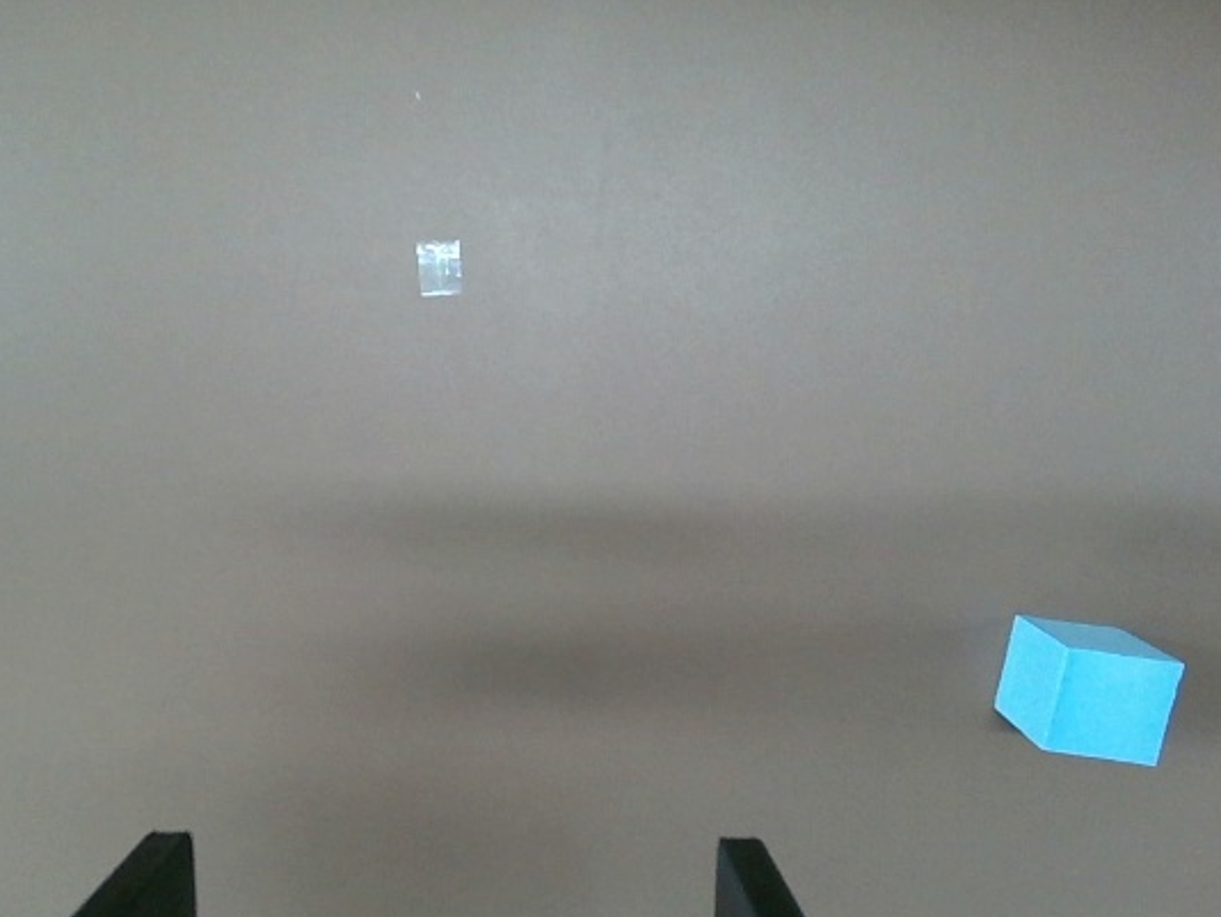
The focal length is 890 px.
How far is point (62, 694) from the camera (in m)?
0.59
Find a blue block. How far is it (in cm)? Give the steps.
Position in the image: (1089, 691)
Opposite edges: (1073, 752), (1102, 627)
Apparent span = sqrt((1102 - 1073)^2 + (752 - 627)^2) = 128 px
Physical span: about 7.5 cm
Distance = focal length * physical span / apparent span = 890 * 7.5 / 128 = 52.1 cm
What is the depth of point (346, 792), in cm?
58.7
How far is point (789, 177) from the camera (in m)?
0.48
